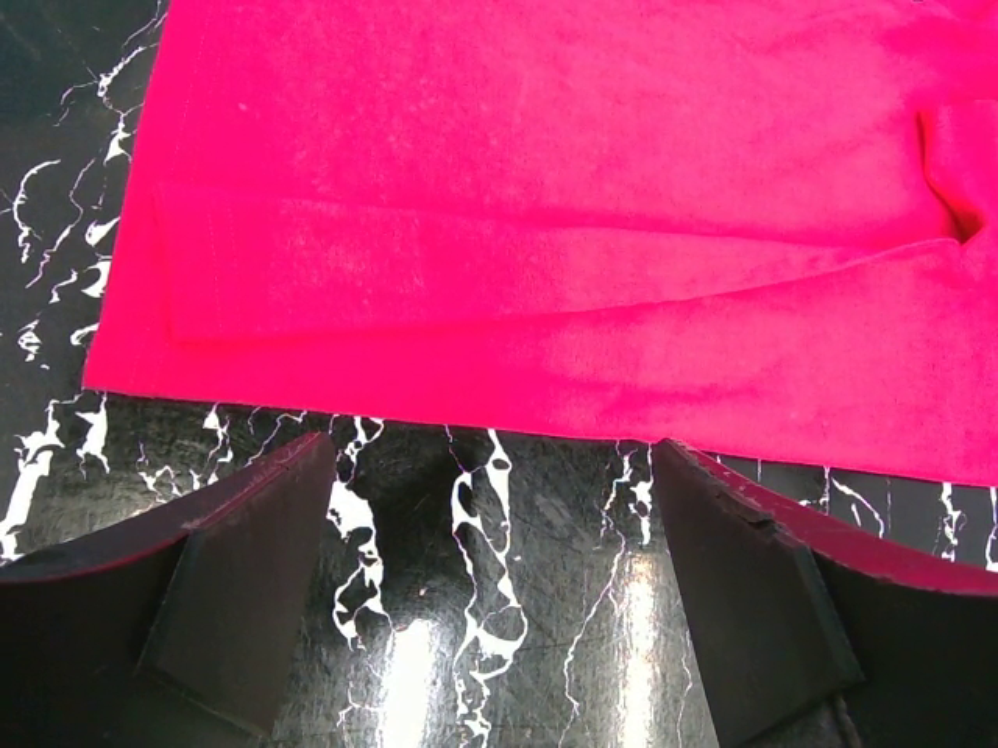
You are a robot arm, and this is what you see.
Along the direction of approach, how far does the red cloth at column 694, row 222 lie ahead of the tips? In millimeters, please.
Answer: 174 mm ahead.
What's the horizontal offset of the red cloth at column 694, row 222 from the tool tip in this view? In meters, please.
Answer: 0.097 m to the right, approximately.
